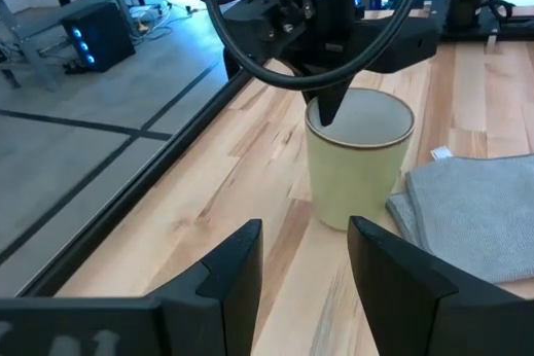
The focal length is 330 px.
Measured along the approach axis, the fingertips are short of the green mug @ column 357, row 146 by 15.8 centimeters.
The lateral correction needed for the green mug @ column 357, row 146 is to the right.
